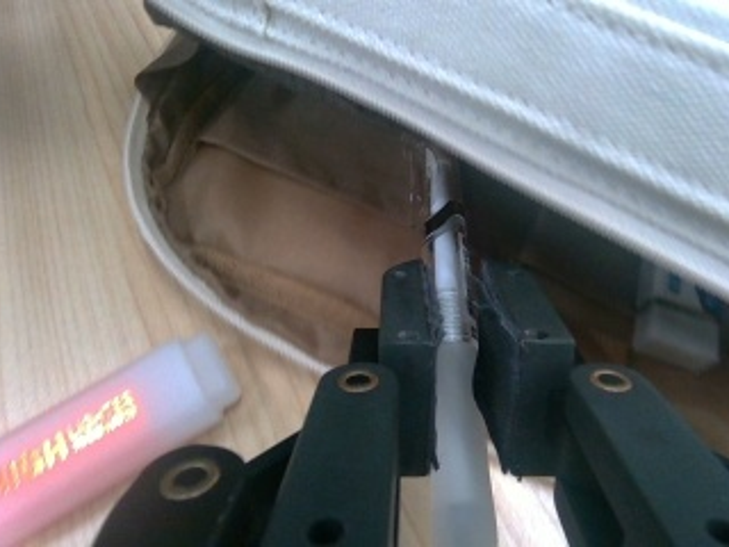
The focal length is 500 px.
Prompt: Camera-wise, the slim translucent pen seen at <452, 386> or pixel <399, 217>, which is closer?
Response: the slim translucent pen seen at <452, 386>

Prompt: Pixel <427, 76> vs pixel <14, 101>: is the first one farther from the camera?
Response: no

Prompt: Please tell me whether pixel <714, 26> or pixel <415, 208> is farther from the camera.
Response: pixel <415, 208>

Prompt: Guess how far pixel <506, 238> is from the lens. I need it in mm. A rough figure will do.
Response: about 143mm

